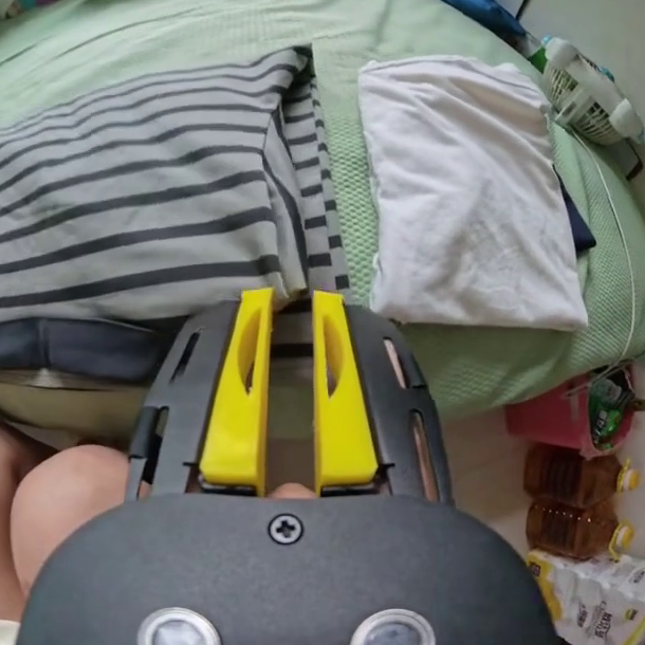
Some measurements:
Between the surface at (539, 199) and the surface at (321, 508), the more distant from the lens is the surface at (539, 199).
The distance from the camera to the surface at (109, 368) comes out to 8.1 inches.
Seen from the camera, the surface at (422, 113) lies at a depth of 10.6 inches.
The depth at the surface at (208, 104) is 9.7 inches.
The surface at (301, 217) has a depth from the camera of 10.1 inches.
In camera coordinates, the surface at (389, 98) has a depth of 11.1 inches.
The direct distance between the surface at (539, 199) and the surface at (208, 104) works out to 15.7 inches.
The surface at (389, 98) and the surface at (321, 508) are 15.1 inches apart.
